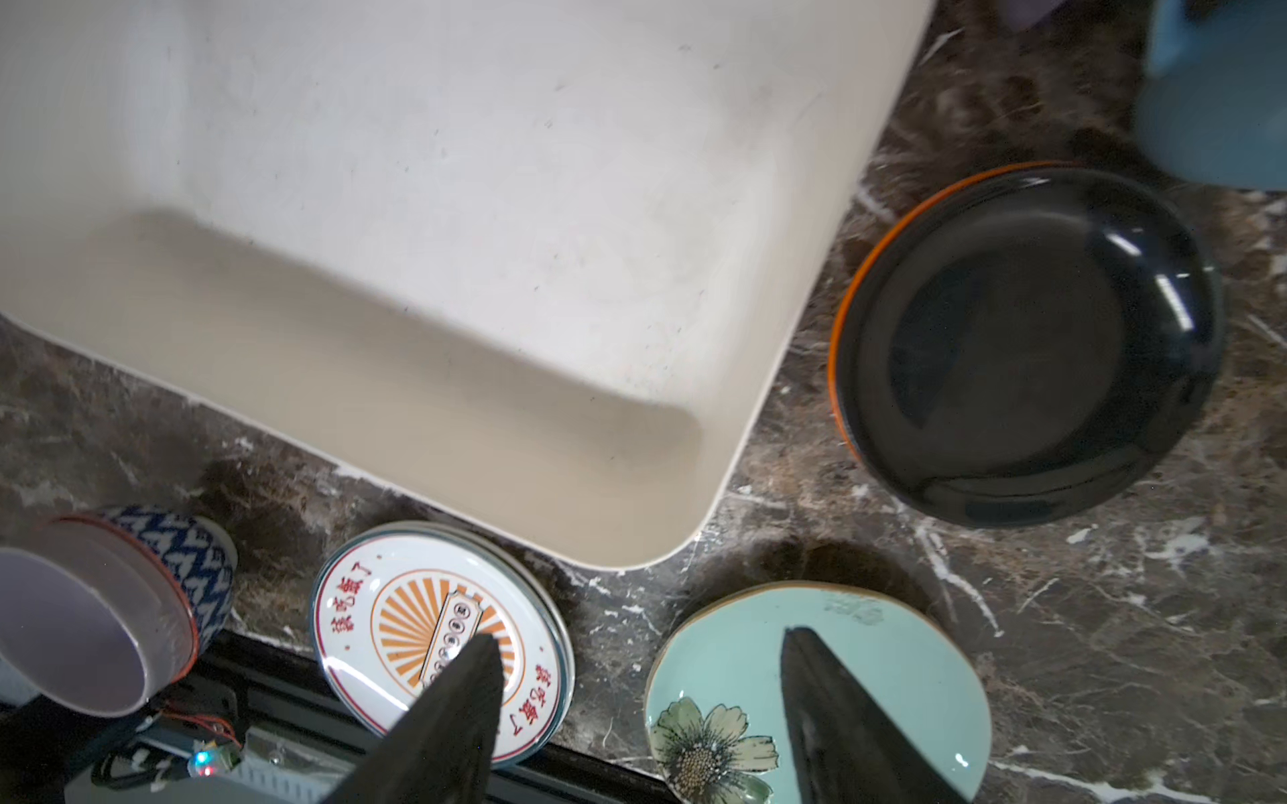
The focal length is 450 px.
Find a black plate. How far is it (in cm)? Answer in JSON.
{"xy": [1029, 339], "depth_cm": 21.0}
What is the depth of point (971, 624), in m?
0.260
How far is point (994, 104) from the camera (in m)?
0.196
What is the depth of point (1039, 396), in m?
0.215
